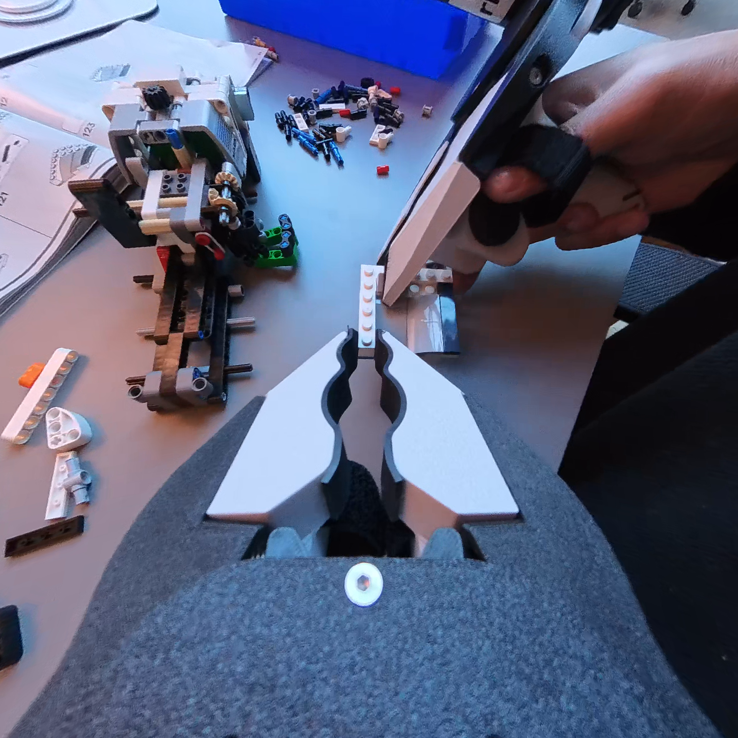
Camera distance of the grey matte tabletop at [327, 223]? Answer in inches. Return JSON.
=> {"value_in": 9.2}
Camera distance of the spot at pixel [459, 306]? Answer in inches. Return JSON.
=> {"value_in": 8.2}
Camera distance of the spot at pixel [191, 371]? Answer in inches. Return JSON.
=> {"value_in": 6.3}
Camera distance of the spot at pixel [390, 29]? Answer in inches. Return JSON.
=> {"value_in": 11.6}
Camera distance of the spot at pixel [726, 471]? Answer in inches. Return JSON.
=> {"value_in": 5.4}
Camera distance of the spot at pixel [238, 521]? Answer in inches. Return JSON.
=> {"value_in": 2.5}
